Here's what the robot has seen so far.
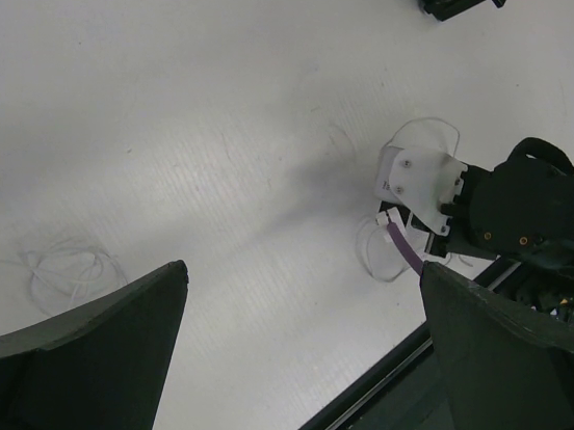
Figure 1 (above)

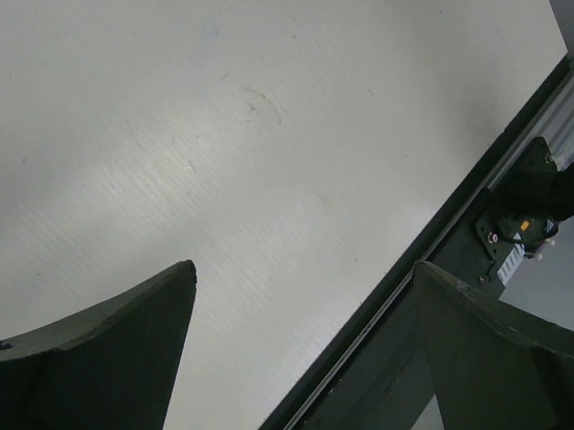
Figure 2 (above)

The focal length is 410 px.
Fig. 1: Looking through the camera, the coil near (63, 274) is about 30.7 cm away.
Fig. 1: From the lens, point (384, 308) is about 43.3 cm away.
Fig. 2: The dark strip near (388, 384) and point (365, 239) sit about 16.9 cm from each other.
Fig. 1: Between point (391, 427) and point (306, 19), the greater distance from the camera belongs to point (391, 427).
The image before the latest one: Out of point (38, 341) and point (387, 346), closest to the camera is point (38, 341).
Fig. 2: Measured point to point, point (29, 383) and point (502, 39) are 63.6 cm apart.
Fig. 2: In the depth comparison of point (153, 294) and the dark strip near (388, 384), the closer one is point (153, 294).
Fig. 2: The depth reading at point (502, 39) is 53.9 cm.
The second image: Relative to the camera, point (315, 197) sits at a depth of 40.7 cm.
